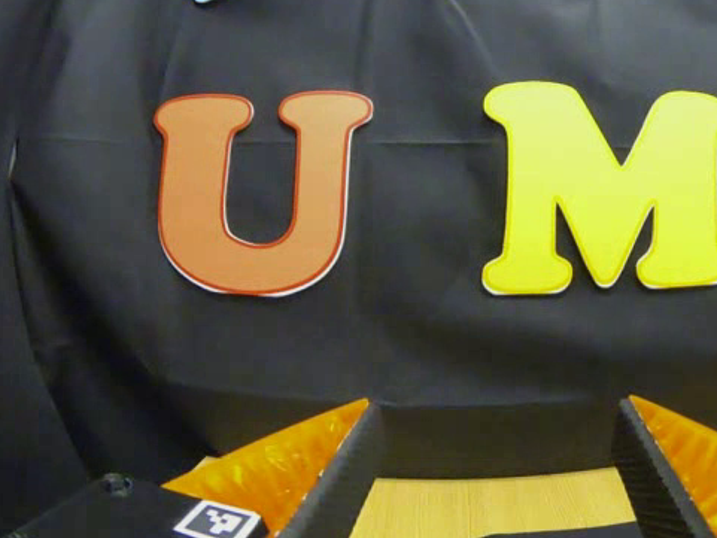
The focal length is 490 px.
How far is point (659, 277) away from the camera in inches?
20.21

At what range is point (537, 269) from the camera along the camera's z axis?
0.549 metres

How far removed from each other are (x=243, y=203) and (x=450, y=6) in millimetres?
404

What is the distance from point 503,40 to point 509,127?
0.139 m

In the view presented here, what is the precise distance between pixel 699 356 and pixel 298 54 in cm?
72.3

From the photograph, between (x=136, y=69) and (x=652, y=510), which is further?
(x=136, y=69)

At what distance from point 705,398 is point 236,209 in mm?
714

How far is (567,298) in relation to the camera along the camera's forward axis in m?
0.545

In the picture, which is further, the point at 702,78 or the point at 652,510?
the point at 702,78

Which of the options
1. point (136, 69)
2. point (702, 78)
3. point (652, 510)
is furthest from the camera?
point (136, 69)

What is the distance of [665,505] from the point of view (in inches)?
2.86

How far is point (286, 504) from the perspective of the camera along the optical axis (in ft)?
0.298

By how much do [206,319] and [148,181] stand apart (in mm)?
231

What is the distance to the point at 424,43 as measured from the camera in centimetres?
55.4

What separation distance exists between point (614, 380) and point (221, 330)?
52.6 centimetres

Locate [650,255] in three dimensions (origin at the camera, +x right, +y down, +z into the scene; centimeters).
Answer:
(36.0, -1.2, 51.3)

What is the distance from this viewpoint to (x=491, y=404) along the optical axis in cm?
57.8

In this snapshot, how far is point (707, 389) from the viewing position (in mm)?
523

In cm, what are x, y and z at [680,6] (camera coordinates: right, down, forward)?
(42.9, -42.6, 46.1)

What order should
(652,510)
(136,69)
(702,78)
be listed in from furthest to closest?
(136,69) → (702,78) → (652,510)

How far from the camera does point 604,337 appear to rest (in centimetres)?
53.8

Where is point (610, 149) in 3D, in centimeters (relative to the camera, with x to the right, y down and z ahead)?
(31.0, -16.9, 51.6)
